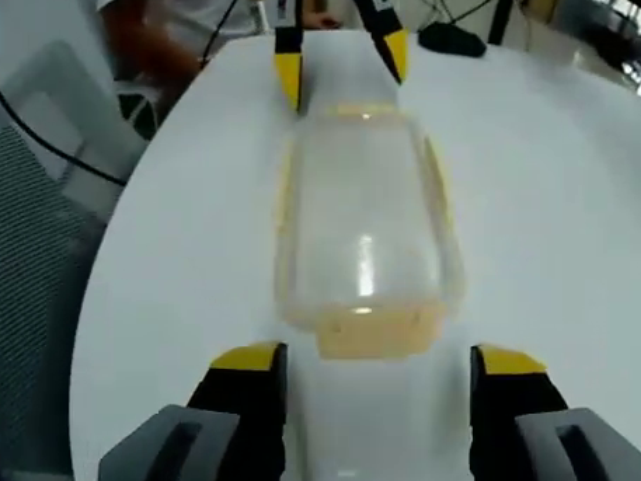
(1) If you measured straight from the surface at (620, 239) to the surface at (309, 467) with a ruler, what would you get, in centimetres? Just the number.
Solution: 28.7
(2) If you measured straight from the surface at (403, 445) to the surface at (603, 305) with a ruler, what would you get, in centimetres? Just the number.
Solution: 16.7
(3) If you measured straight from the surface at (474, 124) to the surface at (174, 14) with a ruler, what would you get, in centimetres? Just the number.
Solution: 64.7
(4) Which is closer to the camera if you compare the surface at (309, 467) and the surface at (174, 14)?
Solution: surface at (309, 467)
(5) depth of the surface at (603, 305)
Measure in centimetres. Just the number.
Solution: 13.4
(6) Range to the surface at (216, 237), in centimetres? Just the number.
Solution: 19.6
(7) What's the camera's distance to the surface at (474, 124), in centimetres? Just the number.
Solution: 23.4
